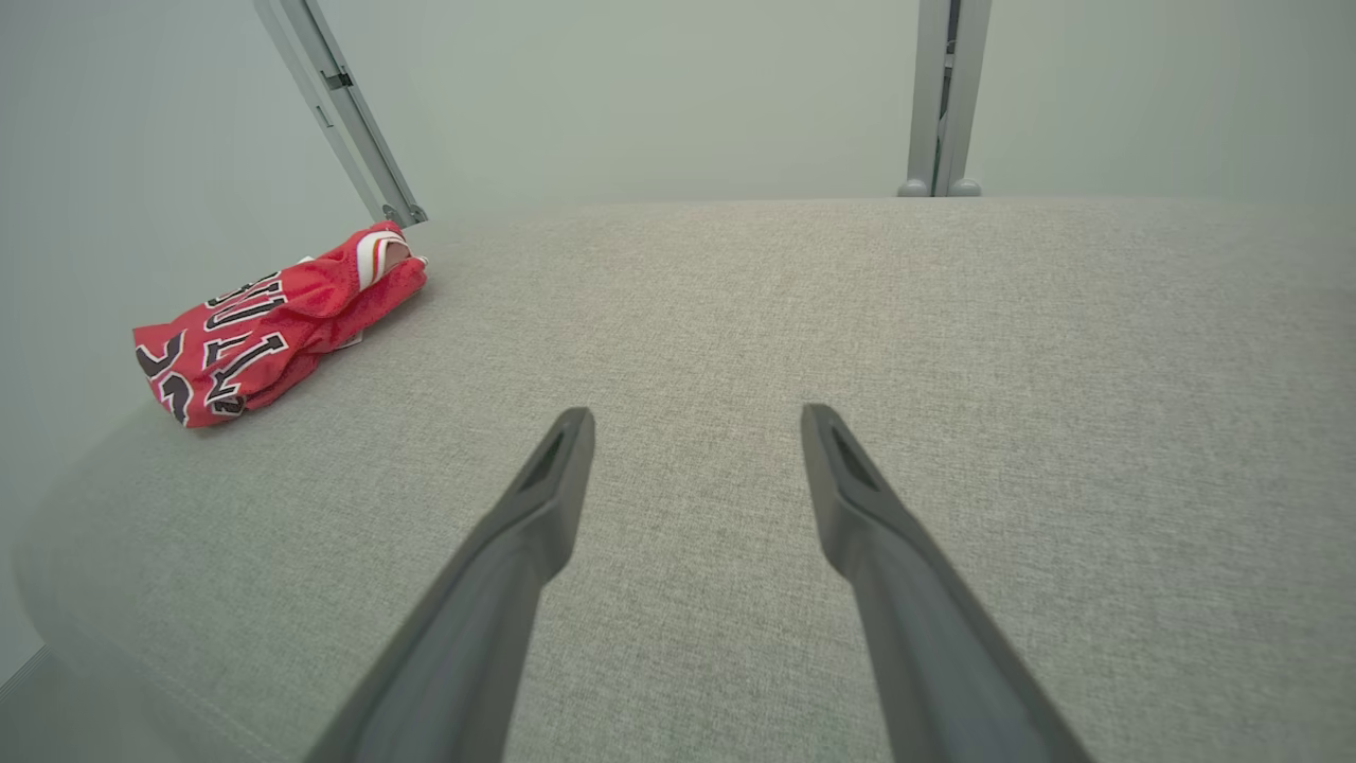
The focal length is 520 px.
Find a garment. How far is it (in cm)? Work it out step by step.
Location: (224, 358)
Edge pixels: (152, 388), (423, 269)
Span in the image = √((423 − 152)² + (388 − 269)²) = 296 px
True span ≈ 20.1 cm
Distance = focal length × true span / span in the image = 520 × 20.1 / 296 = 35.3 cm
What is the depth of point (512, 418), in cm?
29.2
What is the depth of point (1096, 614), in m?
0.167
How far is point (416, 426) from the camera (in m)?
0.306
